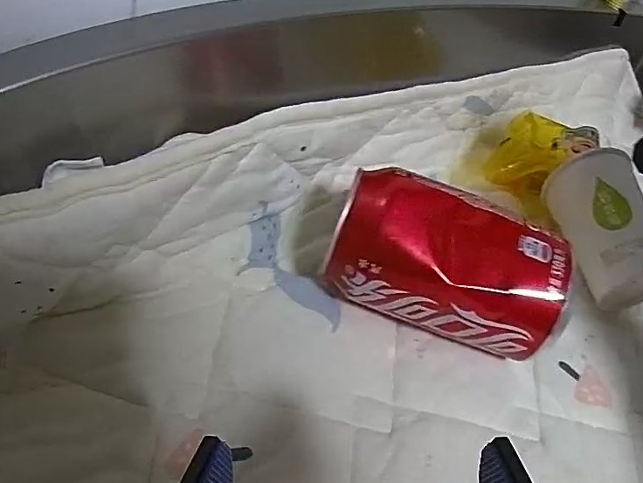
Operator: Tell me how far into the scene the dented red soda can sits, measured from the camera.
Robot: 22.3 cm
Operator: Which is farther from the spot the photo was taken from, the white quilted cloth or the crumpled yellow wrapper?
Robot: The crumpled yellow wrapper
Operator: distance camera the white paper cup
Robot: 28.4 cm
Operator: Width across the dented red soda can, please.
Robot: 6.6 cm
